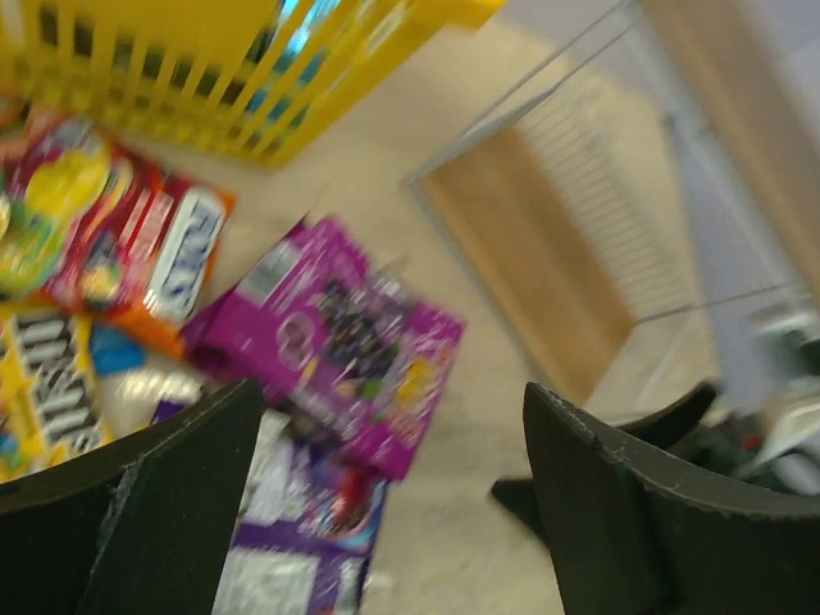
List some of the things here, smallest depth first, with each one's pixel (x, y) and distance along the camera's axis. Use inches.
yellow snack packet: [49, 415], 10.5 in
red snack packet: [96, 226], 10.9 in
yellow plastic basket: [210, 76], 11.5 in
purple snack packet: [254, 582], 11.7 in
purple snack packet: [305, 497], 12.6 in
purple snack packet: [331, 335], 13.3 in
white wire rack: [556, 106], 25.3 in

